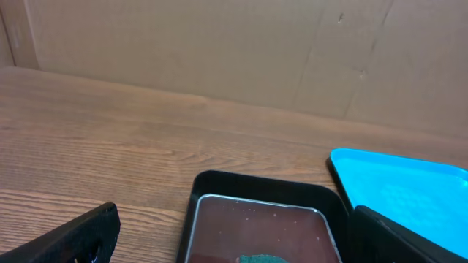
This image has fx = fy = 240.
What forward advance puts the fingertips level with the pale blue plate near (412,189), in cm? roughly 25.2 cm
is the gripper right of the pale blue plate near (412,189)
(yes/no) no
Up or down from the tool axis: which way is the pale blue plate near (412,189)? down
